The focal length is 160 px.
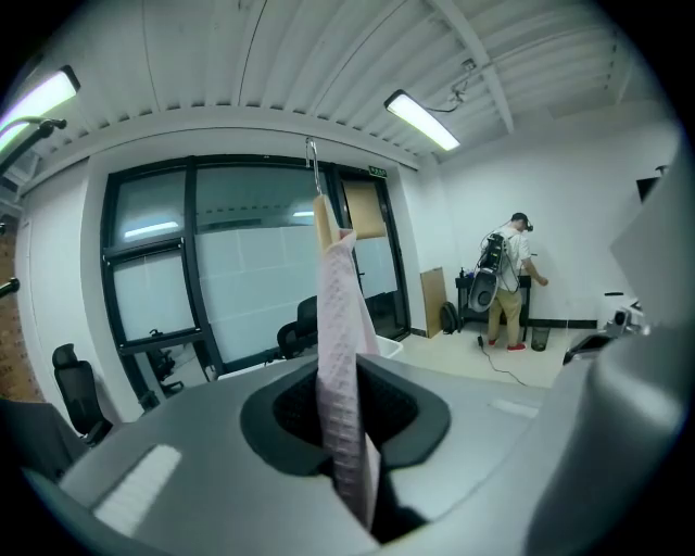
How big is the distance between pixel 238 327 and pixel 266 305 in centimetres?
33.9

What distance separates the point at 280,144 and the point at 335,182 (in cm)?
79.2

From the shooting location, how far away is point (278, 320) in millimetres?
1551

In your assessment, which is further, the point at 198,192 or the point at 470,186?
the point at 470,186

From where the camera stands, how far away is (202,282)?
120.0cm

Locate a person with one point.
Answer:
[508, 277]

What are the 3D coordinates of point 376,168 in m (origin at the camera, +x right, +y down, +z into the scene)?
(0.443, -1.421, 1.917)

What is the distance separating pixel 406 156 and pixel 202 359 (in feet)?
11.813

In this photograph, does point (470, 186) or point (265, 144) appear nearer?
point (265, 144)

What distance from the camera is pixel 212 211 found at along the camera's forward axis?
4.217 ft

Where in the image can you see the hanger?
[324, 223]

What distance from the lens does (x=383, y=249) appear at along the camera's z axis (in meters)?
2.344

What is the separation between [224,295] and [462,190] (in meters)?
3.410

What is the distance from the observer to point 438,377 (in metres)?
0.068

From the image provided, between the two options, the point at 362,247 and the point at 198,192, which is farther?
the point at 362,247

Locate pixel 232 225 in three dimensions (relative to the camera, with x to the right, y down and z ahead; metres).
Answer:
(-1.071, -0.497, 1.389)

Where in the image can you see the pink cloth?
(341, 358)

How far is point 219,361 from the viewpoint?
1.188 metres

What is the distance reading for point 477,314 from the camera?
1.926m

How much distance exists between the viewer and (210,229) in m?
1.275
